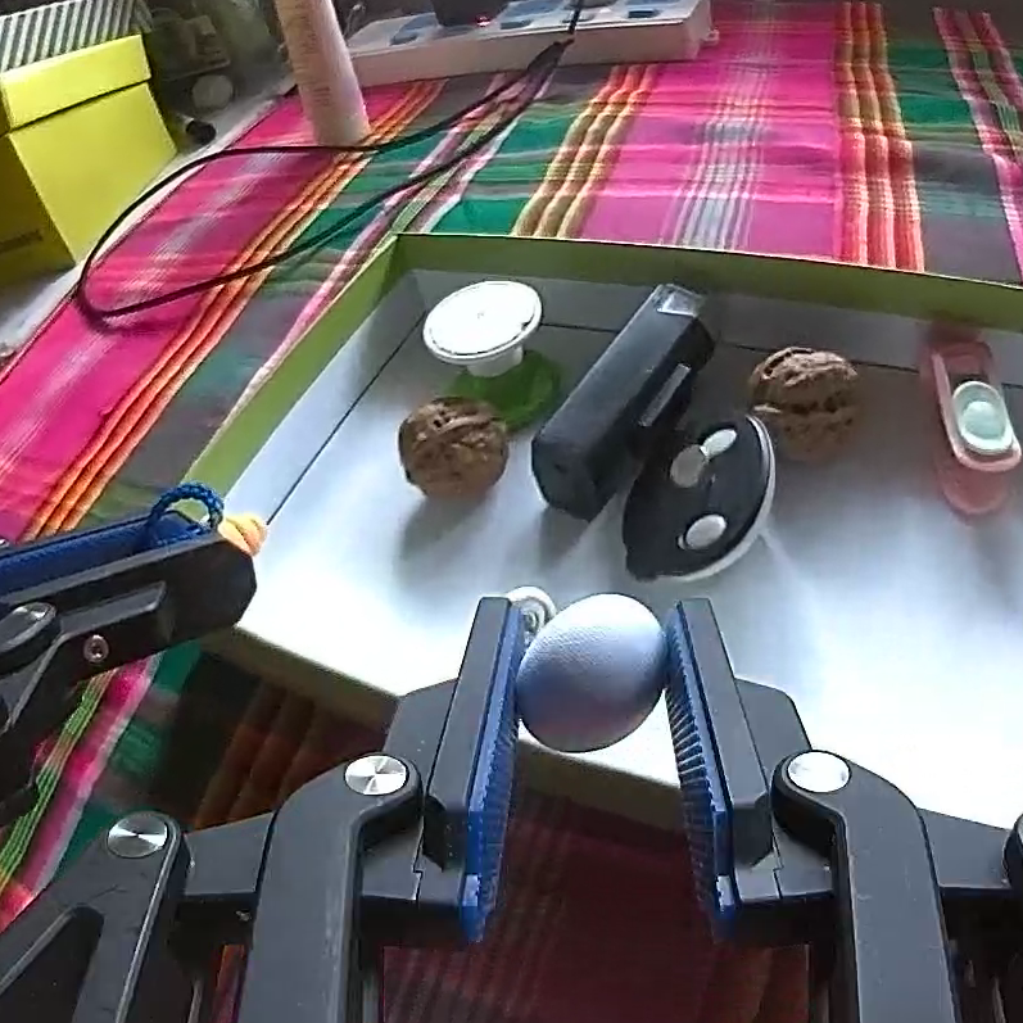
> If the robot kept only the left half of the image, would the part of the yellow box at column 16, row 175 still be visible?
yes
> If you read the photo like a line of English text, does the yellow box at column 16, row 175 come after or before the middle?
before
